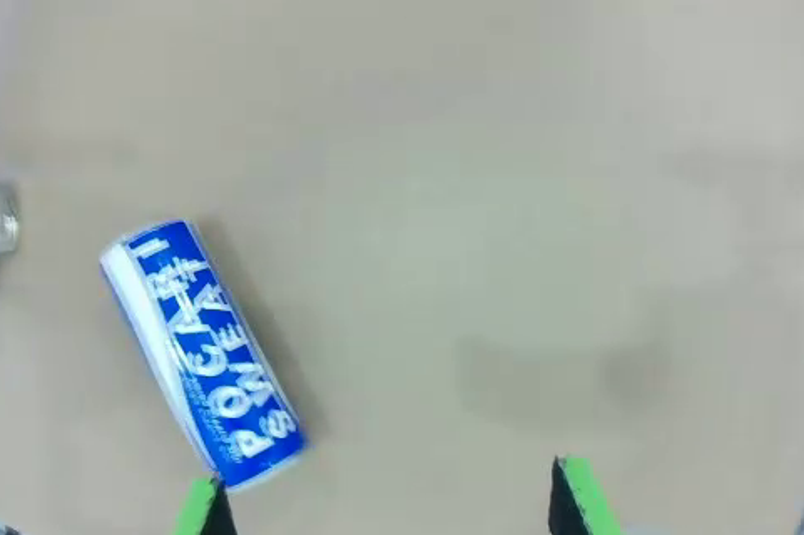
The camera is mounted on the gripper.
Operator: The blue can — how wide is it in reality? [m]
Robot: Something like 0.051 m.
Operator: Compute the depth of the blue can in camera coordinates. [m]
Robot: It's 0.269 m away.
